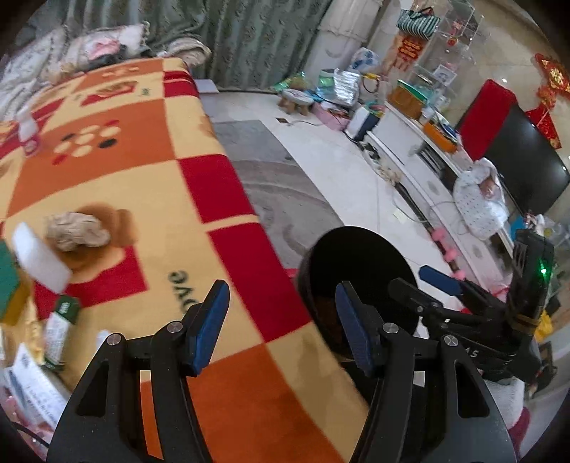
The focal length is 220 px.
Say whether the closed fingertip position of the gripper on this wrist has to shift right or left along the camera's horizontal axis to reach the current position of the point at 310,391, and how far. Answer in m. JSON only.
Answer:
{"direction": "right", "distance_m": 0.027}

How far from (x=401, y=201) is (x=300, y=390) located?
148.7cm

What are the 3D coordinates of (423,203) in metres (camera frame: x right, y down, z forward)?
(0.985, -0.205, 1.305)

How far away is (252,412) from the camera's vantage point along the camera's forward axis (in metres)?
0.142

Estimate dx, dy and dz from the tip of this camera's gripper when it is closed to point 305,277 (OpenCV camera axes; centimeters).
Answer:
(2.7, 1.6, 11.9)

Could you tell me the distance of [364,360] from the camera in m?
0.068

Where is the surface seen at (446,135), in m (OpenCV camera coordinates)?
(1.073, -0.637, 1.037)

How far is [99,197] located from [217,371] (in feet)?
0.824

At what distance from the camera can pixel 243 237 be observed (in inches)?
9.63

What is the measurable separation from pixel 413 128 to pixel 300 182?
921mm

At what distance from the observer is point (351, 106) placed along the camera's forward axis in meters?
1.643

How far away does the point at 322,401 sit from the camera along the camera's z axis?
0.162 metres

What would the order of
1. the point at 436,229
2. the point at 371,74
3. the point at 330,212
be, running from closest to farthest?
the point at 330,212 → the point at 436,229 → the point at 371,74

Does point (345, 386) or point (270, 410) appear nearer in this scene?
point (270, 410)

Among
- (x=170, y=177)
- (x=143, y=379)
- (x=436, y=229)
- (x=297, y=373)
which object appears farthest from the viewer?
(x=436, y=229)

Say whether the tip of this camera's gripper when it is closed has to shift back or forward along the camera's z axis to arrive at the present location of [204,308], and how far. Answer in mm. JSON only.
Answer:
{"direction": "back", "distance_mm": 41}

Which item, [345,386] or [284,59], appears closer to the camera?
[345,386]

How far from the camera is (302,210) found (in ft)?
3.265

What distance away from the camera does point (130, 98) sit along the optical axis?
14.04 inches

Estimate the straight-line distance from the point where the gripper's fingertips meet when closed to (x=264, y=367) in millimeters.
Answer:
97

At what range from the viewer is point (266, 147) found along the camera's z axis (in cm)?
121.4

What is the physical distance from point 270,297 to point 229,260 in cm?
5.7

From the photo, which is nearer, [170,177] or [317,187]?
[170,177]

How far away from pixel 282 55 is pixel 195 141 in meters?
2.069

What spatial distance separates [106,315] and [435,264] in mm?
1482

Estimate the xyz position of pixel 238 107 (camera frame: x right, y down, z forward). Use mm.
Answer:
(-335, -952, 1459)

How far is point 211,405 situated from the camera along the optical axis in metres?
0.136
